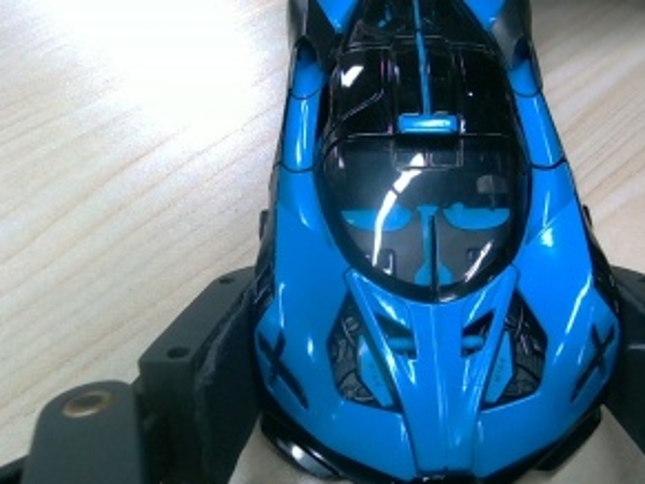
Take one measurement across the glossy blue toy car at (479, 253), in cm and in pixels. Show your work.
True span ≈ 5.9 cm
Opposite edges: (260, 253), (601, 253)
Apparent span = 601 - 260 = 341 px
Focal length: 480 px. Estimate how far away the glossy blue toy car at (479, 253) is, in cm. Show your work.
Depth = focal length × true span / apparent span = 480 × 5.9 / 341 = 8.3 cm
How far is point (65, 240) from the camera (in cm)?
12.1
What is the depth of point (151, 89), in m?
0.149
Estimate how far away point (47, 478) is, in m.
0.049
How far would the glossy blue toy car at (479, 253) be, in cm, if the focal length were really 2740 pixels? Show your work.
Depth = focal length × true span / apparent span = 2740 × 5.9 / 341 = 47.4 cm
